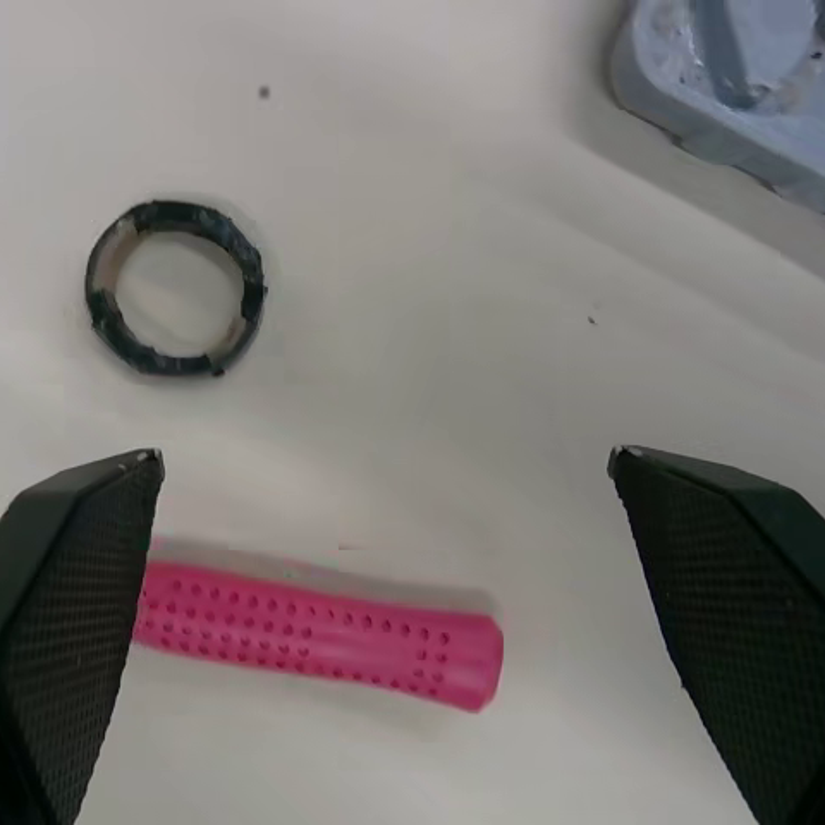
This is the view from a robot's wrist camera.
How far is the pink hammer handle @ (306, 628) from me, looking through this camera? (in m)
0.162 meters

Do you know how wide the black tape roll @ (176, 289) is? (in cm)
4.4 centimeters

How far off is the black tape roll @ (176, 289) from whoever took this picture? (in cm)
17.0 centimeters

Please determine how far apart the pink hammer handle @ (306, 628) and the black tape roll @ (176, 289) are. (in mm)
90 millimeters

